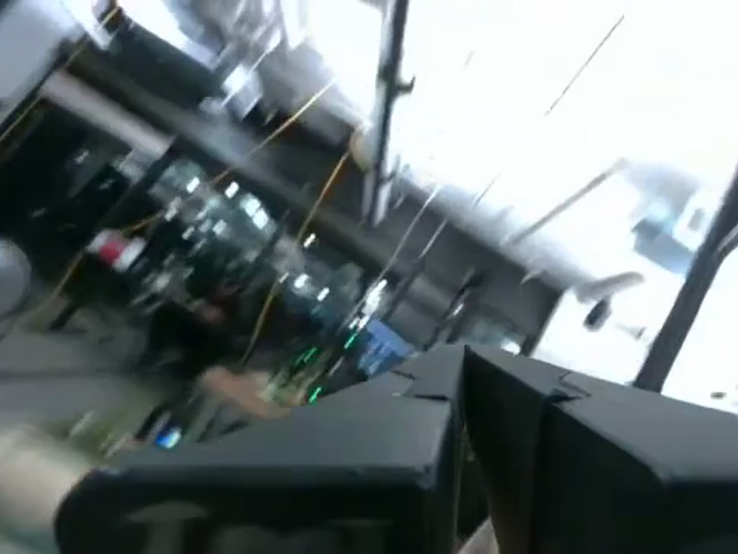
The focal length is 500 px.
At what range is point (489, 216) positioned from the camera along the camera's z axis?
4258mm

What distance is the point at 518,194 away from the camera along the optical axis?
150.82 inches

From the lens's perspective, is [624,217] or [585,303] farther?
[585,303]

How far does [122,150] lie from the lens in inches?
176.83

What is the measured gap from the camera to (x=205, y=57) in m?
4.586

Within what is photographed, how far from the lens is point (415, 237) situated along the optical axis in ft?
14.623

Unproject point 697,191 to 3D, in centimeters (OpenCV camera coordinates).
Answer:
(200.1, -52.2, 284.0)

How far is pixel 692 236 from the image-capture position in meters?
3.120

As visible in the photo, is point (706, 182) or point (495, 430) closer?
point (495, 430)

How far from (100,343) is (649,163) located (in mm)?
4215

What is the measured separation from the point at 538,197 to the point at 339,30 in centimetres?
190.5

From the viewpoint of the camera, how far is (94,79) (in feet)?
15.119

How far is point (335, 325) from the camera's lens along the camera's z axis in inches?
165.57

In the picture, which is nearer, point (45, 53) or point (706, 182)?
point (706, 182)

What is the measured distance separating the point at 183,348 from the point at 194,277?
578 millimetres

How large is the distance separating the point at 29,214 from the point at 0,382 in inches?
78.78

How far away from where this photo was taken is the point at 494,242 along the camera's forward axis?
14.601 ft

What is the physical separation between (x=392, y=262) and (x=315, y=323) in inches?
33.66

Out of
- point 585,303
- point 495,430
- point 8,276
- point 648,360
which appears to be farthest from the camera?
point 585,303

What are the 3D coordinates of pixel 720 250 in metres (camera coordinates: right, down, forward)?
(0.577, -0.044, 0.760)

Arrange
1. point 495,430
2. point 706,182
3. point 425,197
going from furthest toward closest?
point 425,197
point 706,182
point 495,430

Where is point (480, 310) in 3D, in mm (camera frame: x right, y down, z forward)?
(985, 291, 4302)

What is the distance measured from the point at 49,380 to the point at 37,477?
3.196 meters
